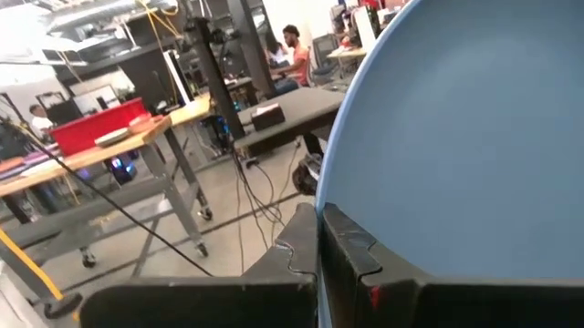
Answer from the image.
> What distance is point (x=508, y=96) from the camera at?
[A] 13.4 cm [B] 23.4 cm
A
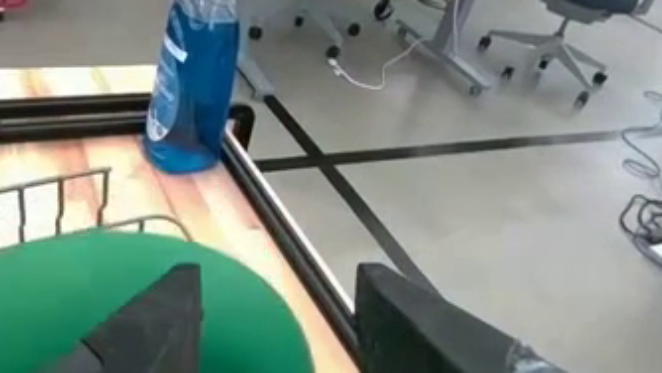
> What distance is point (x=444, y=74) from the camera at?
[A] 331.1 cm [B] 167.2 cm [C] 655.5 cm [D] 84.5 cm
A
